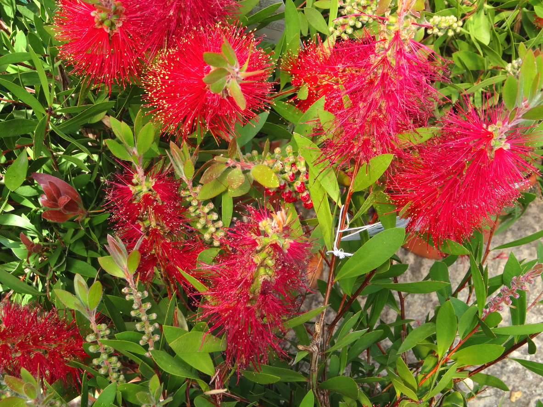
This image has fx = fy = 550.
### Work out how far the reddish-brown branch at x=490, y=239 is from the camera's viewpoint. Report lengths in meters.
It's 0.461 meters away.

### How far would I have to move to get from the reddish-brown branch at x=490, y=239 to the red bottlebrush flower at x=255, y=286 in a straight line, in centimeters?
Somewhere around 22.2 centimeters.

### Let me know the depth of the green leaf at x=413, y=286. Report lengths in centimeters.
About 41.4 centimeters.

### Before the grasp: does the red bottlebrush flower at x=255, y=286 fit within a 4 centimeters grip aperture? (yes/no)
no

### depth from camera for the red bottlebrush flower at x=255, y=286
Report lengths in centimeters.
Depth: 35.5 centimeters.

